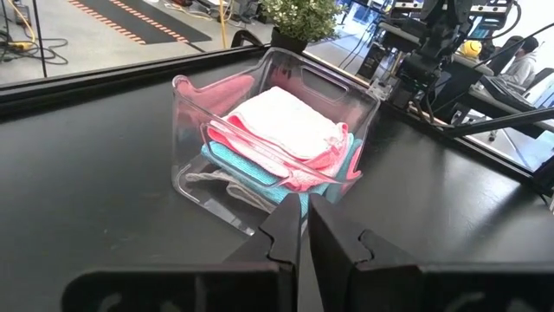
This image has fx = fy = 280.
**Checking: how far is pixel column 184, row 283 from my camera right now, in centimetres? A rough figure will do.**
Somewhere near 4 cm.

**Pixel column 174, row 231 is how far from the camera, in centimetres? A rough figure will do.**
It's 24 cm away.

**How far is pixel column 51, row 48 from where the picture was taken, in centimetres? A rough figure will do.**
That's 203 cm.

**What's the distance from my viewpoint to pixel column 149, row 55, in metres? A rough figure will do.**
The camera is 2.47 m from pixel column 149, row 55.

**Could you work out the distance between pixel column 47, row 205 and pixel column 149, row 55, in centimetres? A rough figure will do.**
Best guess: 262 cm.

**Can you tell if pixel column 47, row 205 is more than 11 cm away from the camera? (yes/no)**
Yes

